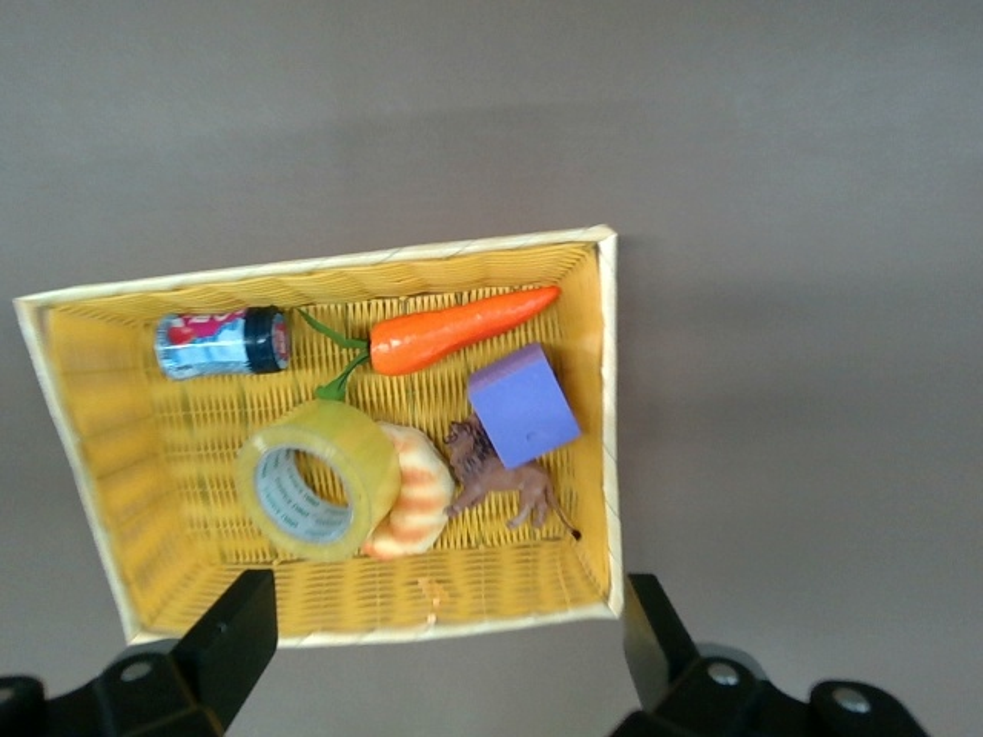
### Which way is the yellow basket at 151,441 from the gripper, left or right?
left

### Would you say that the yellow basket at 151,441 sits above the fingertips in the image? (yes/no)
yes

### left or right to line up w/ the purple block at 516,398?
right

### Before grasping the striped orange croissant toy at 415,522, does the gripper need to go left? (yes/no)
yes

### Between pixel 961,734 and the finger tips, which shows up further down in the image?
pixel 961,734

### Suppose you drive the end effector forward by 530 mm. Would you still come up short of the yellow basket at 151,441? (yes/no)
no

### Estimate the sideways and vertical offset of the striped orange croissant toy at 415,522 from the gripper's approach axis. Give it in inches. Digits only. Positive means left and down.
(2, 4)

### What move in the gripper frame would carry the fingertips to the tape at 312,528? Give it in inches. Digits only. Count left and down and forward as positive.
(5, 4, 11)

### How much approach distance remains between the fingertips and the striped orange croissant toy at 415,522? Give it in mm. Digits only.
289

